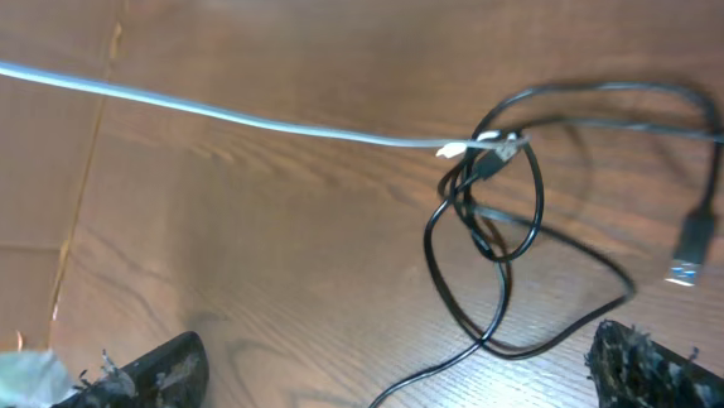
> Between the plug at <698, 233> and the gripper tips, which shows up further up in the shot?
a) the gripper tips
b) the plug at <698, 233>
b
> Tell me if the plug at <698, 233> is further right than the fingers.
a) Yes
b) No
a
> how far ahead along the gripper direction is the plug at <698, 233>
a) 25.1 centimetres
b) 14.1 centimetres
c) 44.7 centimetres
b
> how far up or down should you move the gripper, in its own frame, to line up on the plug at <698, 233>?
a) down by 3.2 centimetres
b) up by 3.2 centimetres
a
